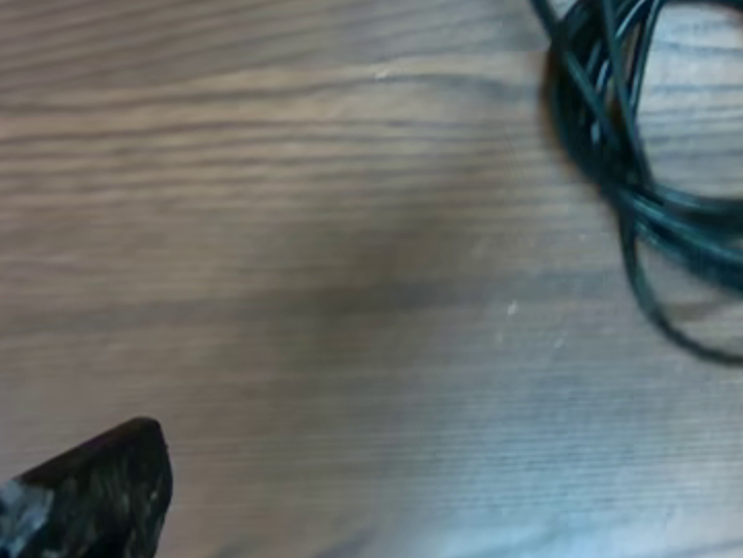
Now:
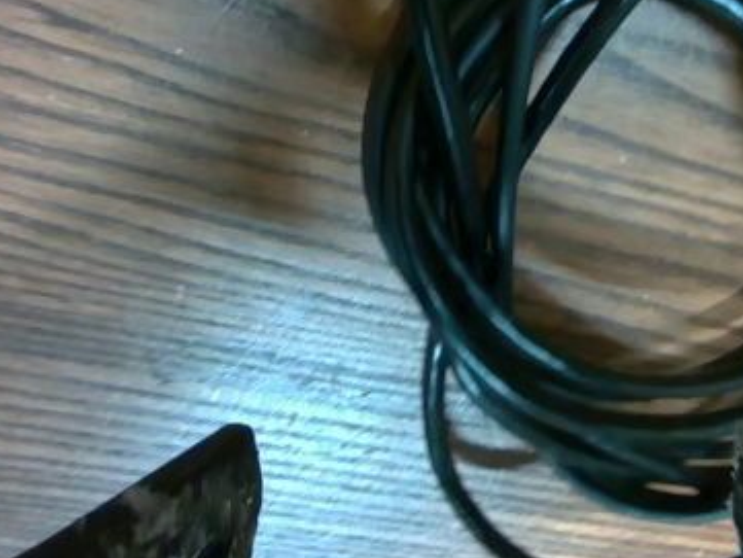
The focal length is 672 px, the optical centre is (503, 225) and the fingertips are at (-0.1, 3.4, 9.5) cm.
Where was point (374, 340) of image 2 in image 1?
[590, 251]
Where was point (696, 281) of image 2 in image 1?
out of view
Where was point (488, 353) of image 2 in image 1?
[641, 195]
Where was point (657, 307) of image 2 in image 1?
out of view
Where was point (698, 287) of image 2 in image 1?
out of view
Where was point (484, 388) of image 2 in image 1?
[646, 220]
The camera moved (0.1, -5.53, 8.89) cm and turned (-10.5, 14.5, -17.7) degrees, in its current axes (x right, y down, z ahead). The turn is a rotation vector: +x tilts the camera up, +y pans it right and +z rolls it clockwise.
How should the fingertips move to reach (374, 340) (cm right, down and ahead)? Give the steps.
Match in image 1: (590, 251)
Lens distortion: small
With the camera's turn undone = (590, 251) rotated by (10.5, -14.5, 17.7) degrees = (428, 128)
Parallax in y = 128 - 340 = -212 px
Pixels from centre = 128 - 225 = -97 px
Depth = (focal length × move down - pixels from centre × move ahead) / parallax = (672 × (-5.53) - (-97) × 8.89) / (-212) = (-3716.16 - (-862.33)) / (-212) = -2853.83 / (-212) = 13.5 cm
Right of the camera = (x - centre x) × depth / focal length = (374 - 503) × 13.5 / 672 = -2.6 cm
Down from the camera = (y - centre y) × depth / focal length = (340 - 225) × 13.5 / 672 = 2.3 cm
Offset = (right, down, depth) - fingertips = (-2.6, 2.3, 13.5) - (-0.1, 3.4, 9.5) = (-2.5, -1.1, 4.0) cm
If I closed now, would that point be between the fingertips? no
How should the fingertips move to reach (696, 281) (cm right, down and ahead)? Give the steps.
Match in image 1: out of view, so can't triangulate
Estimated depth ≈ 13.8 cm
Right of the camera = (x - centre x) × depth / focal length = (696 - 503) × 13.8 / 672 = 4.0 cm
Down from the camera = (y - centre y) × depth / focal length = (281 - 225) × 13.8 / 672 = 1.2 cm
Offset = (right, down, depth) - fingertips = (4.0, 1.2, 13.8) - (-0.1, 3.4, 9.5) = (4.1, -2.2, 4.3) cm
If I closed now, would that point be between the fingertips? no
